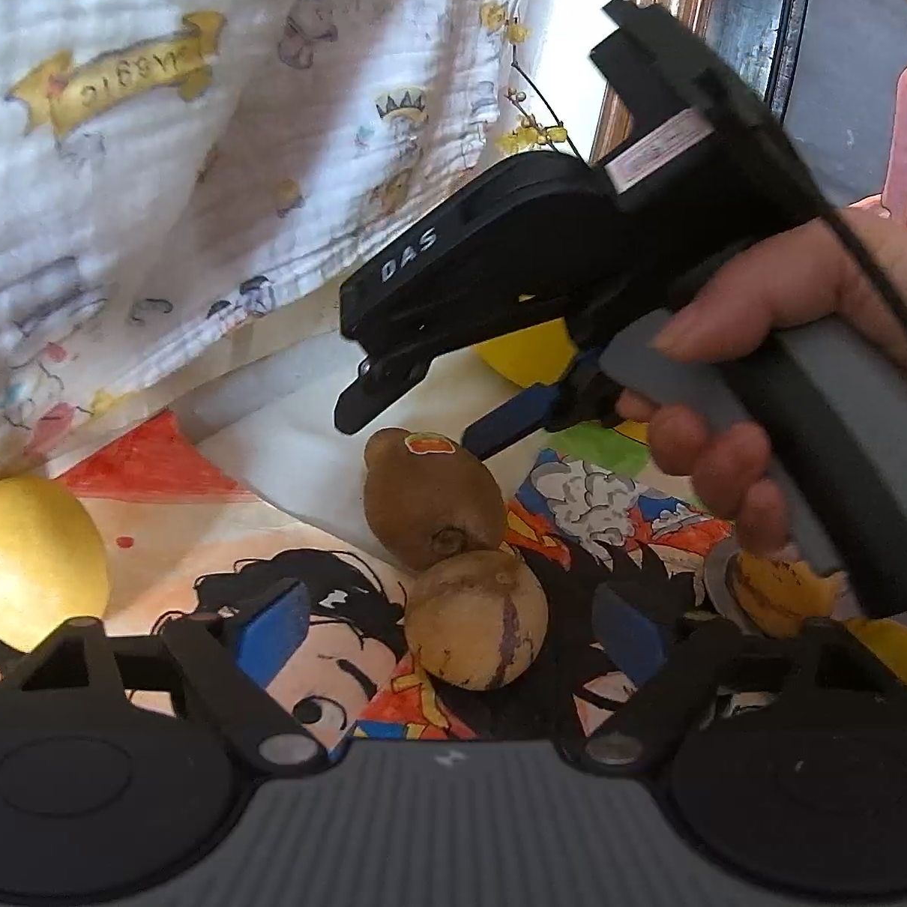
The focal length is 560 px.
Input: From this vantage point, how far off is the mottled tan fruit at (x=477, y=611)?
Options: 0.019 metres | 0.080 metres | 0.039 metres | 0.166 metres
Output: 0.166 metres
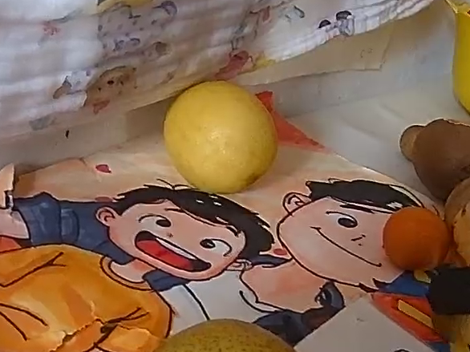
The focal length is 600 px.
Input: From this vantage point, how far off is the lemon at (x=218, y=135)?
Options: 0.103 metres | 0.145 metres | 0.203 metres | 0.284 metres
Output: 0.284 metres
